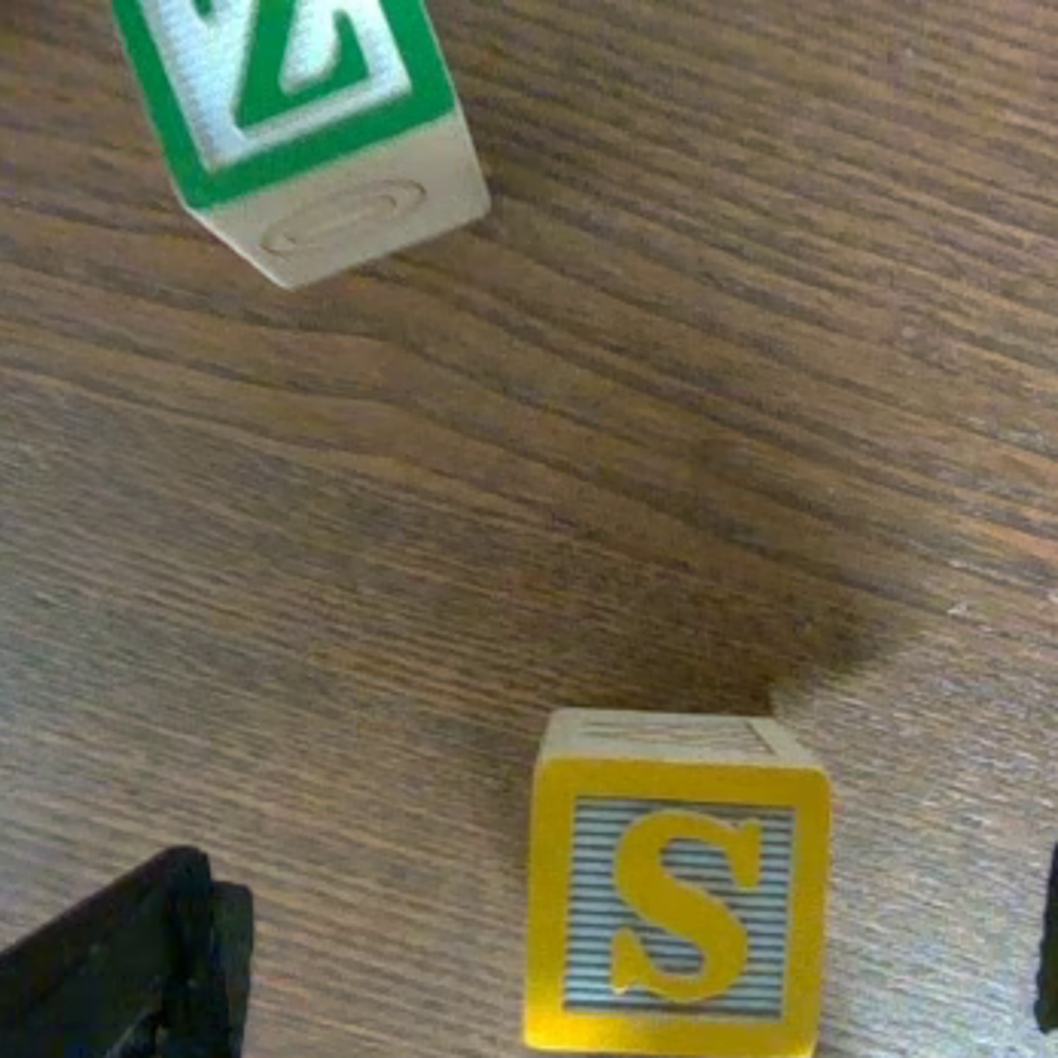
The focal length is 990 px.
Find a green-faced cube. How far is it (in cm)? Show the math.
Position in the image: (291, 86)
Edge pixels: (167, 157), (444, 61)
Apparent size = √((444 − 167)² + (157 − 61)²) = 293 px
Actual size ≈ 2.8 cm
Depth = focal length × actual size ÷ apparent size = 990 × 2.8 ÷ 293 = 9.5 cm
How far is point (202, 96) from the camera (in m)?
0.096
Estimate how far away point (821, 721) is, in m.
0.128
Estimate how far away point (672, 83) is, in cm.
12.9
